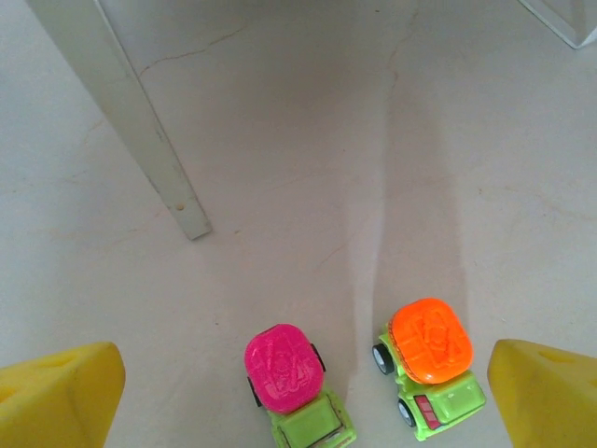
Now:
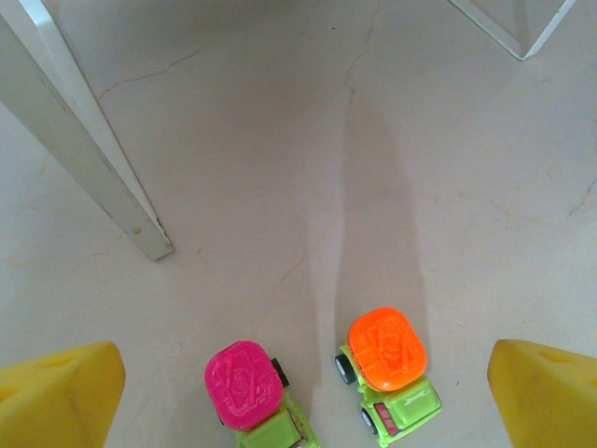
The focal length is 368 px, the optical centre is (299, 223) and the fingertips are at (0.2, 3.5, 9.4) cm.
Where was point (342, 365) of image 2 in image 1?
[381, 354]
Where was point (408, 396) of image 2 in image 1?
[453, 389]
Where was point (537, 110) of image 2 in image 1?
[592, 102]
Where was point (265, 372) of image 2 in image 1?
[306, 357]
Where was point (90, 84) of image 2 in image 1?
[131, 61]
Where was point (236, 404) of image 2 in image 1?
[277, 387]
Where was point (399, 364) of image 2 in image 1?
[445, 356]
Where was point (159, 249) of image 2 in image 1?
[198, 228]
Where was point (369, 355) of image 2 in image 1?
[414, 345]
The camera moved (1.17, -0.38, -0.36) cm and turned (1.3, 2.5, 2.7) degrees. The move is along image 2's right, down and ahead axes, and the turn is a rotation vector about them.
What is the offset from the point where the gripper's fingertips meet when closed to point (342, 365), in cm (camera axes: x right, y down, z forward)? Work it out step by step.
In image 1: (381, 354)
Lens distortion: small
Without the rotation = (381, 354) rotated by (-1.3, -2.5, -2.7) degrees = (371, 359)
Shift in x = 371 - 342 = 29 px
Pixels from centre = 371 - 299 = 72 px
Depth = (focal length * move right - pixels from centre * move ahead) / shift = (368 * 1.17 - 72 * (-0.36)) / 29 = (430.56 - (-25.92)) / 29 = 456.48 / 29 = 15.7 cm
Right of the camera = (x - centre x) * depth / focal length = (342 - 299) * 15.7 / 368 = 1.8 cm
Down from the camera = (y - centre y) * depth / focal length = (365 - 223) * 15.7 / 368 = 6.1 cm
Offset = (right, down, depth) - fingertips = (1.8, 6.1, 15.7) - (0.2, 3.5, 9.4) = (1.6, 2.6, 6.3) cm
Would closing now pinch that exact spot? no
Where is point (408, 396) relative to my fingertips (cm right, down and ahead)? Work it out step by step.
In image 1: (453, 389)
Lens distortion: small
Without the rotation = (453, 389) rotated by (-1.3, -2.5, -2.7) degrees = (444, 389)
Shift in x = 444 - 408 = 36 px
Pixels from centre = 444 - 299 = 145 px
Depth = (focal length * move right - pixels from centre * move ahead) / shift = (368 * 1.17 - 145 * (-0.36)) / 36 = (430.56 - (-52.2)) / 36 = 482.76 / 36 = 13.4 cm
Right of the camera = (x - centre x) * depth / focal length = (408 - 299) * 13.4 / 368 = 4.0 cm
Down from the camera = (y - centre y) * depth / focal length = (396 - 223) * 13.4 / 368 = 6.3 cm
Offset = (right, down, depth) - fingertips = (4.0, 6.3, 13.4) - (0.2, 3.5, 9.4) = (3.8, 2.8, 4.0) cm
Would closing now pinch that exact spot? no
